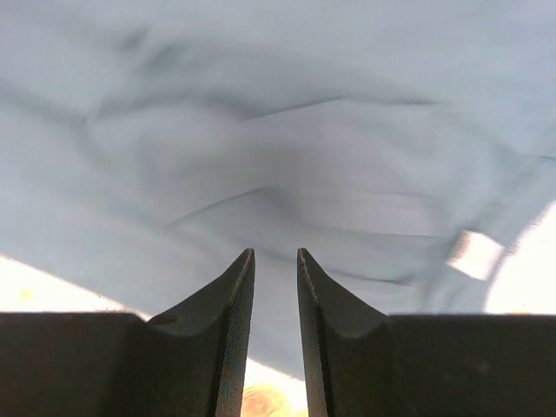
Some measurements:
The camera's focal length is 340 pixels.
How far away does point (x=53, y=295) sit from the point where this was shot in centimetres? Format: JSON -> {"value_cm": 25.0}
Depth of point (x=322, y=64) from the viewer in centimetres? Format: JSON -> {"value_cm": 20.0}
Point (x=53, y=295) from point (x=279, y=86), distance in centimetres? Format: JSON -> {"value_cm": 22.1}
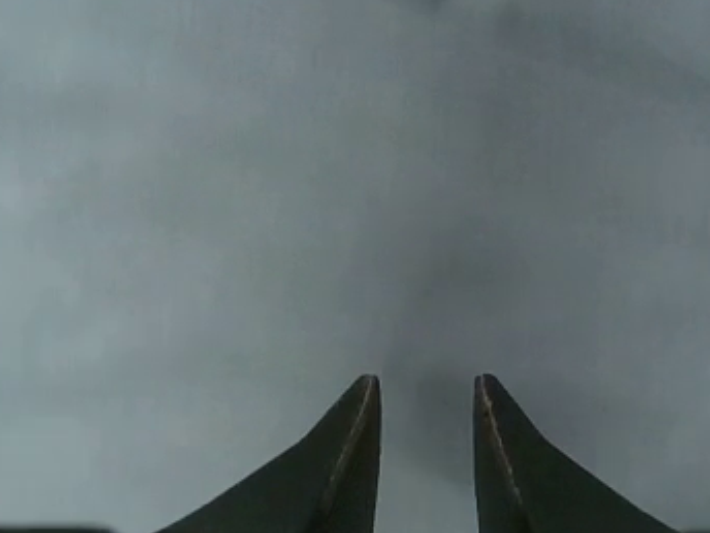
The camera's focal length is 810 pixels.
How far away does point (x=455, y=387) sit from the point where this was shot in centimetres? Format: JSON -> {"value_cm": 17.9}
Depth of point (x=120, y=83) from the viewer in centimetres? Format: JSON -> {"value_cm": 18.5}
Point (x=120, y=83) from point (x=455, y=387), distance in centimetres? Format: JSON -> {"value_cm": 10.0}
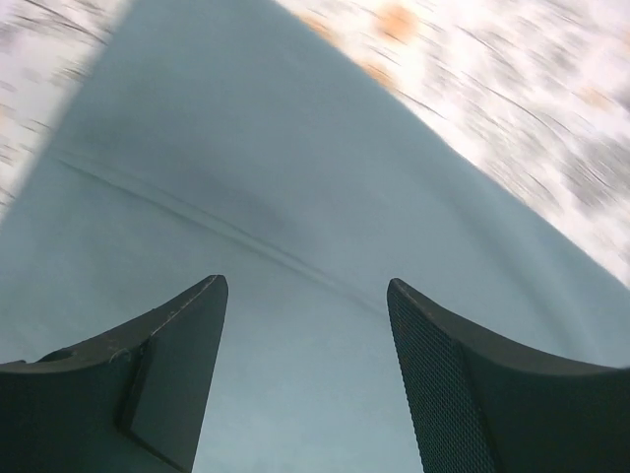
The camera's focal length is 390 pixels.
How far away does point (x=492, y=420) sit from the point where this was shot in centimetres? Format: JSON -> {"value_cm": 6.4}
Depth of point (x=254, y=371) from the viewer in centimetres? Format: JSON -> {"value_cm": 24.1}
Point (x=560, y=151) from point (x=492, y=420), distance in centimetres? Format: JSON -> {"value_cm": 24.9}
